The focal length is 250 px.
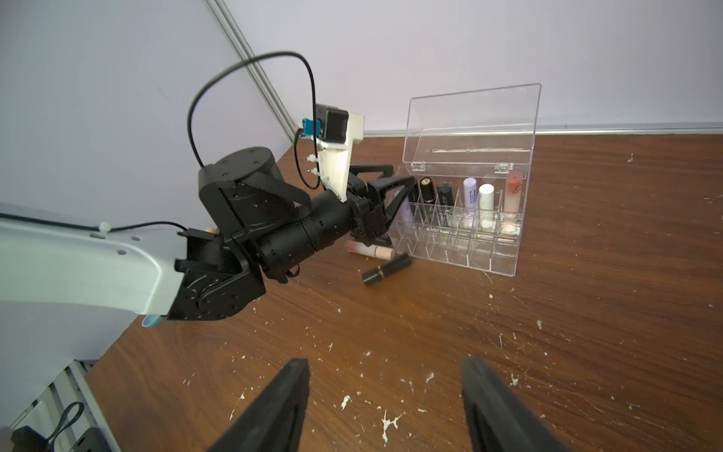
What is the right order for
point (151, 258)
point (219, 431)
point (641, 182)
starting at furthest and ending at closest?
1. point (641, 182)
2. point (219, 431)
3. point (151, 258)

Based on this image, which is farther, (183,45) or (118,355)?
(183,45)

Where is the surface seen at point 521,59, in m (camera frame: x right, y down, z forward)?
(0.249, -0.264, 0.426)

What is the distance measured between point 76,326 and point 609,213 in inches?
38.82

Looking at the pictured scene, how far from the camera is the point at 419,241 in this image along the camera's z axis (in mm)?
393

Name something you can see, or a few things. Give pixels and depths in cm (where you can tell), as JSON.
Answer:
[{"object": "lilac-topped tube", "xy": [407, 211], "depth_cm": 38.7}, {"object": "black lipstick", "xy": [385, 269], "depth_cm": 39.3}, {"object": "clear organizer", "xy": [469, 251]}]

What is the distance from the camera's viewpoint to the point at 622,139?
432mm

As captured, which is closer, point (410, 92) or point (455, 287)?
point (455, 287)

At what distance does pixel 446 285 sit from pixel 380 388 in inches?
6.09

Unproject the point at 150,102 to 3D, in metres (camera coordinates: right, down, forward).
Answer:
(-0.488, -0.254, 0.551)

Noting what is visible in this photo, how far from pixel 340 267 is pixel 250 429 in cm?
38.9

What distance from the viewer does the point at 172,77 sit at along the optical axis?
1.891 ft

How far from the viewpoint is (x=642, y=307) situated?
27.9 cm

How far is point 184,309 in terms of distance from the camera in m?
0.223

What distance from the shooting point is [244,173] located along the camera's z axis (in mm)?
214

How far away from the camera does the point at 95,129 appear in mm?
492

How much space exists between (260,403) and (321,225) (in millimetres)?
215

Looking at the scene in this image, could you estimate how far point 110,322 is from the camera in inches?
22.02
